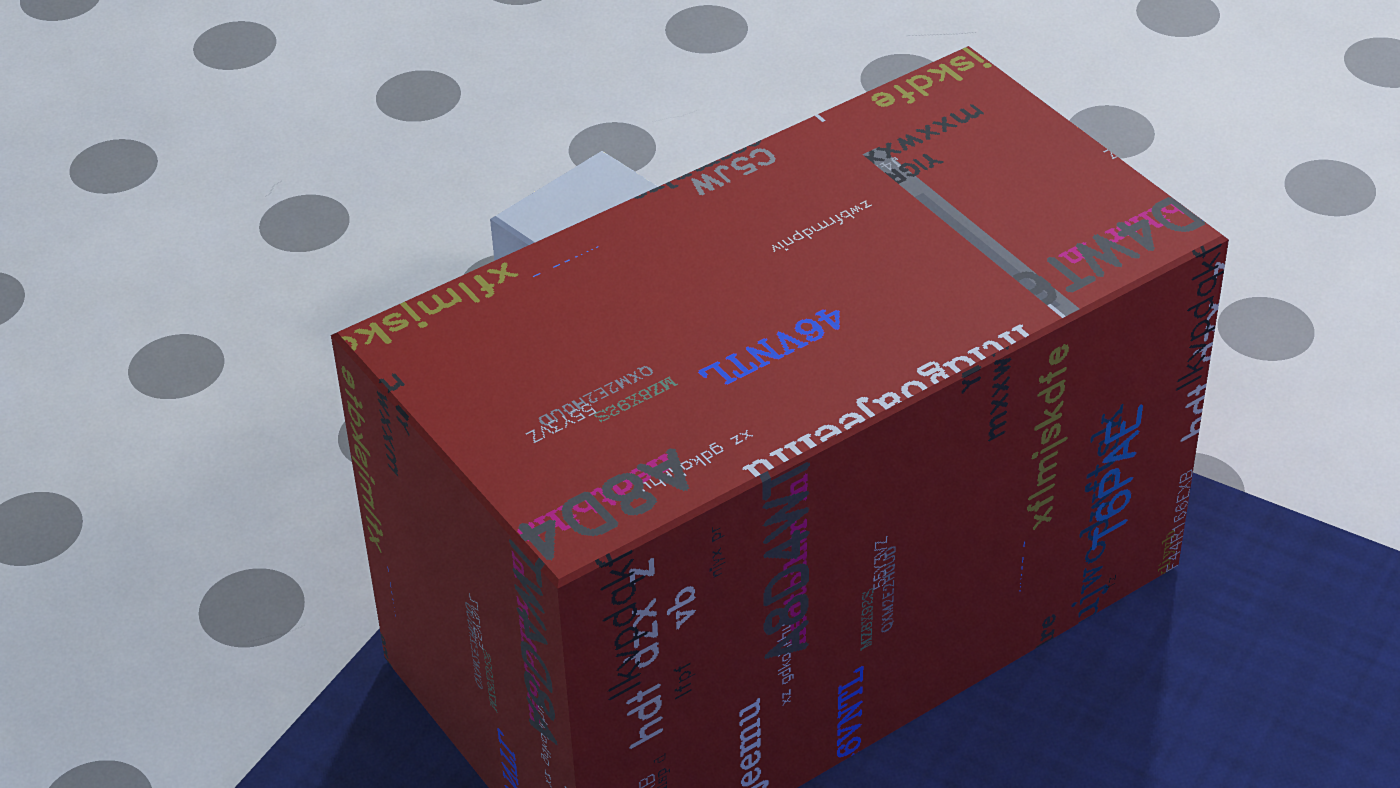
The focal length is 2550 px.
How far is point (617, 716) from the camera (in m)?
0.382
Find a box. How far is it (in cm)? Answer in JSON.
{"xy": [784, 441], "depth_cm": 37.4}
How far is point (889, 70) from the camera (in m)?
0.574
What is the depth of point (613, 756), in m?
0.387
